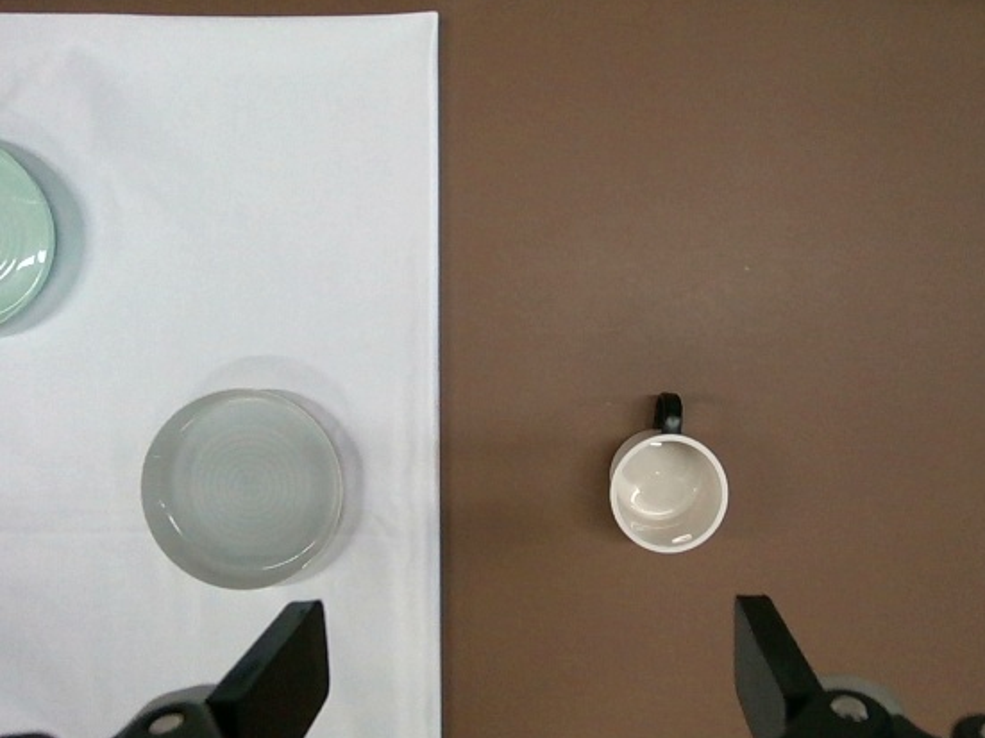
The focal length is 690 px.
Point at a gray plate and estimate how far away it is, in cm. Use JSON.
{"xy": [244, 485], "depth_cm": 63.4}
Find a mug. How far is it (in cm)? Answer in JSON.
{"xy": [669, 490], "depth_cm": 63.4}
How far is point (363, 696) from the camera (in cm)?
64.3
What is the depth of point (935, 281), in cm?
62.9
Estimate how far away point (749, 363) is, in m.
0.634
